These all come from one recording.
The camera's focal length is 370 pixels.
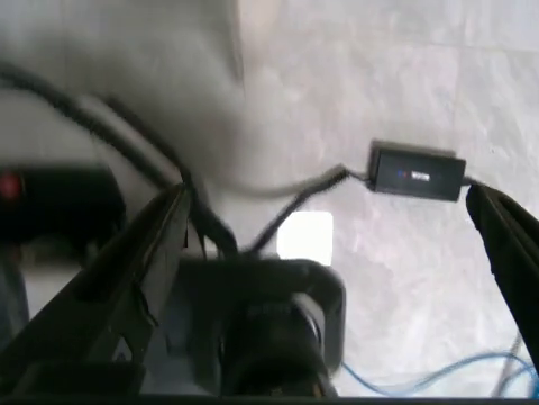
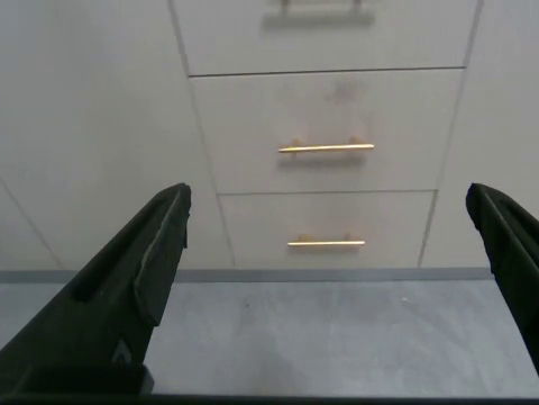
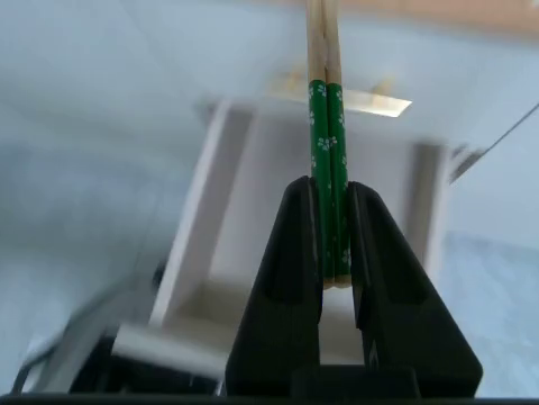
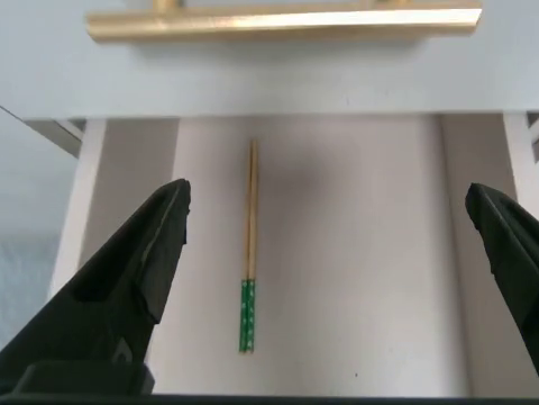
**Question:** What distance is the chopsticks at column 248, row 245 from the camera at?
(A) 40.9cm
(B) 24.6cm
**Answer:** A

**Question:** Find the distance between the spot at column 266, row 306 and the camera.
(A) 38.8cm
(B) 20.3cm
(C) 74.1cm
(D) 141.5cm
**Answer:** A

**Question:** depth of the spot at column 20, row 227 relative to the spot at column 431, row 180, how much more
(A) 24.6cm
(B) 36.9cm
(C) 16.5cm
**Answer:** C

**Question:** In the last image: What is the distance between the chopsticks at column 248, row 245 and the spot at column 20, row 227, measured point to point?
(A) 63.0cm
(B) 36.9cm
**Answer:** B

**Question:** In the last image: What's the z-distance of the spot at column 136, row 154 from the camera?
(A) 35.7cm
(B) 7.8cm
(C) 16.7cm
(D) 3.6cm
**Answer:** A

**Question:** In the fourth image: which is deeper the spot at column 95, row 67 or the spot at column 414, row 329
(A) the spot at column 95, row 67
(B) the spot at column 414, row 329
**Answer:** B

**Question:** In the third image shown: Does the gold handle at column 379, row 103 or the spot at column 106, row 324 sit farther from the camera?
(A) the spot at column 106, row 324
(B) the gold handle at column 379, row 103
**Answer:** A

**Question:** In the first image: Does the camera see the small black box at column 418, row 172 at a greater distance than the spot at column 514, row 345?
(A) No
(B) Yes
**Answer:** A

